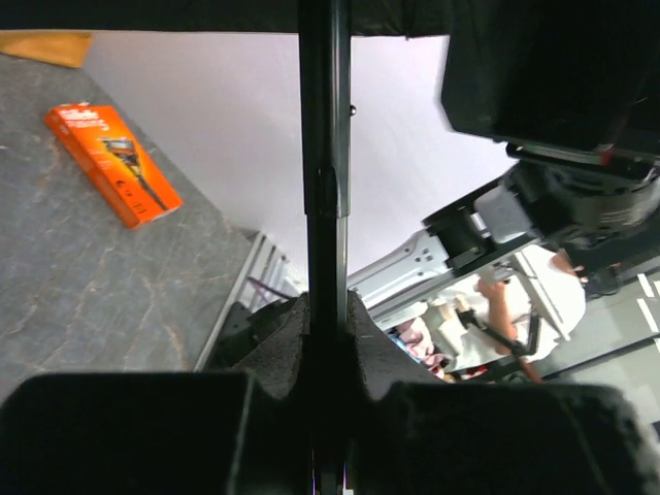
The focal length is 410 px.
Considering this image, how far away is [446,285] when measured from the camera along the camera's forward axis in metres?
0.81

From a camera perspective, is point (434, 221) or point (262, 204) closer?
point (434, 221)

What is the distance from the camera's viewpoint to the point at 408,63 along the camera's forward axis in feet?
2.05

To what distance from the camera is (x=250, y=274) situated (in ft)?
2.33

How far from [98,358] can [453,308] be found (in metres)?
0.86

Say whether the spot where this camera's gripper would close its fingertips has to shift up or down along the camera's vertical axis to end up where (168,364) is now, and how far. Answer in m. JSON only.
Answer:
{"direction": "down", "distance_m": 0.119}

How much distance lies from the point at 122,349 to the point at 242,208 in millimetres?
390

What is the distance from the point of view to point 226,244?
2.296 feet

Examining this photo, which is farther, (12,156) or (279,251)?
(279,251)

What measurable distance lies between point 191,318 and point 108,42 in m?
0.46

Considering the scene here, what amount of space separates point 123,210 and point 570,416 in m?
0.58

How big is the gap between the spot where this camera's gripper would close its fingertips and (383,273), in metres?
0.37

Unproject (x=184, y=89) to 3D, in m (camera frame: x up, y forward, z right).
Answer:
(0.264, 0.665, -0.252)

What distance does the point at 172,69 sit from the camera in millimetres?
651

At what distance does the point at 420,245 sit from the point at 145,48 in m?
0.53

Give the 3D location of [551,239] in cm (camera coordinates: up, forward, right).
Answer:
(0.7, 30.2, 16.1)

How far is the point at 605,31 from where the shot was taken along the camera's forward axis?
0.10 m

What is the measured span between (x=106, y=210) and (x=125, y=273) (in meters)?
0.09

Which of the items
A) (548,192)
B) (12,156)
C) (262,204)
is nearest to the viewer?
(548,192)

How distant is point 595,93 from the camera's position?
0.11 m

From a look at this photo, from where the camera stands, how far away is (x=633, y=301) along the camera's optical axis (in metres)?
4.02

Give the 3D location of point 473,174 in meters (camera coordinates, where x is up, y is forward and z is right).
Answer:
(0.133, 0.724, 0.247)

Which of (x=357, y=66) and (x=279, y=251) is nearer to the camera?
(x=357, y=66)

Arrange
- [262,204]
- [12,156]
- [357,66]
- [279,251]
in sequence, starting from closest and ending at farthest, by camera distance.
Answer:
[12,156]
[357,66]
[262,204]
[279,251]

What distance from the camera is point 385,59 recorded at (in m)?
0.62

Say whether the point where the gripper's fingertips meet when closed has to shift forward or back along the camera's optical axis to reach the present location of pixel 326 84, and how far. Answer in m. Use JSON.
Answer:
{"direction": "back", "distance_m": 0.070}

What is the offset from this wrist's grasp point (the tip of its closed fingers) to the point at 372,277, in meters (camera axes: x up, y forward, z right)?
(-0.018, 0.366, 0.049)
